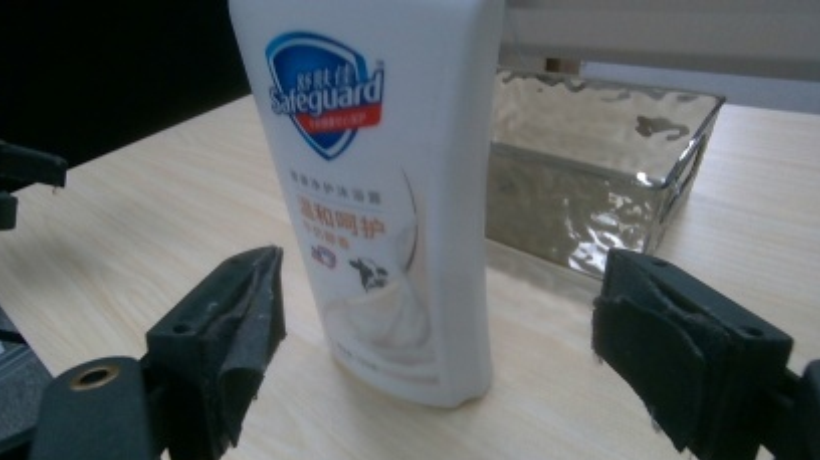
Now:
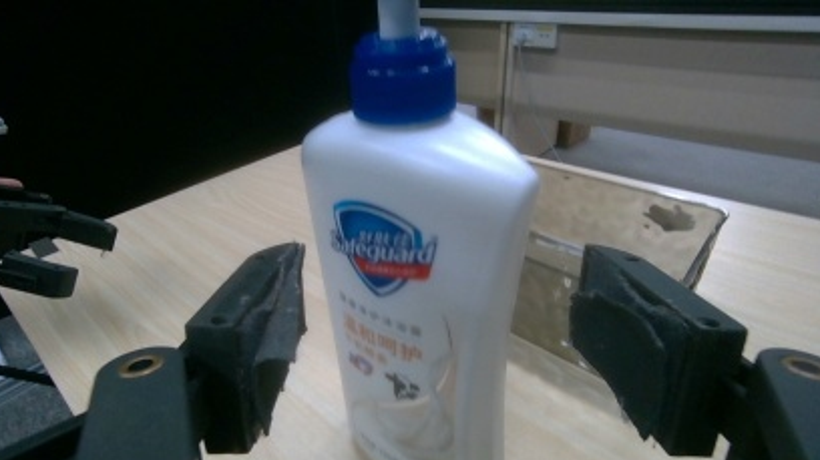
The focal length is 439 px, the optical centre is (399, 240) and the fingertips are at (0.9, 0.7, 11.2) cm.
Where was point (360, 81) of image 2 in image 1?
out of view
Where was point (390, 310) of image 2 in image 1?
[344, 175]
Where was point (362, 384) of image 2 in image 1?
[329, 282]
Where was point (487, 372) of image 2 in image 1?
[460, 236]
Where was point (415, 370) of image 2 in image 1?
[379, 249]
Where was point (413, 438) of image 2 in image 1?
[388, 336]
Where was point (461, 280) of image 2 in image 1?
[417, 115]
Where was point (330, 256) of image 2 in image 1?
[274, 124]
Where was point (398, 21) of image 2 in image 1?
out of view
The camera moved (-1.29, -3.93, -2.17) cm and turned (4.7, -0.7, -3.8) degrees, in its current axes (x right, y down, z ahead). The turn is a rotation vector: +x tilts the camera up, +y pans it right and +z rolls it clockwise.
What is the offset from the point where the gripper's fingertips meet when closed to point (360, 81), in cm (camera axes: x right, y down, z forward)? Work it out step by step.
Match in image 1: out of view, so can't triangulate
Depth ≈ 14.1 cm
Right of the camera = (x − centre x) × depth / focal length = (360 − 399) × 14.1 / 439 = -1.3 cm
Down from the camera = (y − centre y) × depth / focal length = (81 − 240) × 14.1 / 439 = -5.1 cm
From the fingertips = (right, down, depth) − fingertips = (-1.3, -5.1, 14.1) − (0.9, 0.7, 11.2) = (-2.2, -5.8, 2.9) cm
If I closed now, would that point be between the fingertips? no
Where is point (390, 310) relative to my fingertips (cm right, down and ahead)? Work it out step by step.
Match in image 1: (344, 175)
Lens distortion: small
With the camera's turn undone = (344, 175) rotated by (-4.7, 0.7, 3.8) degrees = (353, 208)
Disparity in y = 208 − 310 = -102 px
Pixels from centre = 208 − 240 = -32 px
Depth = (focal length × move down − pixels from centre × move ahead) / disparity = (439 × (-3.93) − (-32) × (-2.17)) / (-102) = (-1725.27 − 69.44) / (-102) = -1794.71 / (-102) = 17.6 cm
Right of the camera = (x − centre x) × depth / focal length = (390 − 399) × 17.6 / 439 = -0.4 cm
Down from the camera = (y − centre y) × depth / focal length = (310 − 240) × 17.6 / 439 = 2.8 cm
From the fingertips = (right, down, depth) − fingertips = (-0.4, 2.8, 17.6) − (0.9, 0.7, 11.2) = (-1.3, 2.1, 6.4) cm
If I closed now, would that point be between the fingertips? no
